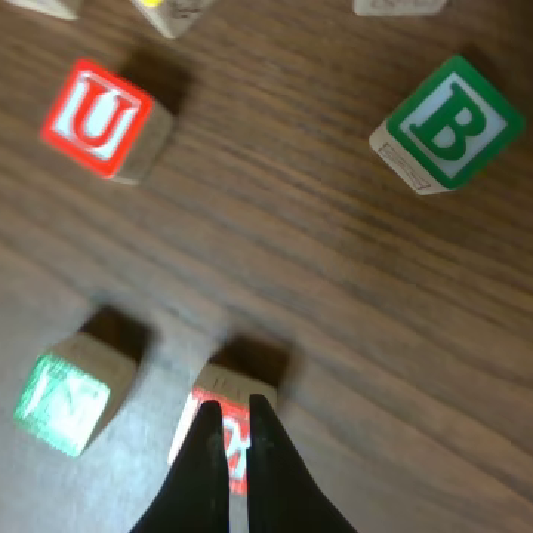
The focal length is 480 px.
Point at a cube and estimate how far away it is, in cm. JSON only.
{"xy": [455, 125], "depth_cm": 14.3}
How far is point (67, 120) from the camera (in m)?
0.159
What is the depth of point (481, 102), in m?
0.142
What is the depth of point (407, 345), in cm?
18.0
